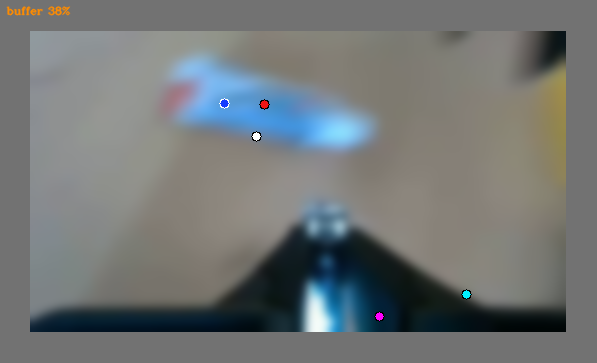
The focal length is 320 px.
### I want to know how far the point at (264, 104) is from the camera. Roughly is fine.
17cm

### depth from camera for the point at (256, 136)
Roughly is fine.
17cm

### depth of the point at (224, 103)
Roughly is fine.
17cm

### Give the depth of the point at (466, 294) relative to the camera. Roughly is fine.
18cm

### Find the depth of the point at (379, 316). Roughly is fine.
7cm

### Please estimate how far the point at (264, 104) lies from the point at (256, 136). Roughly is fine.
2cm

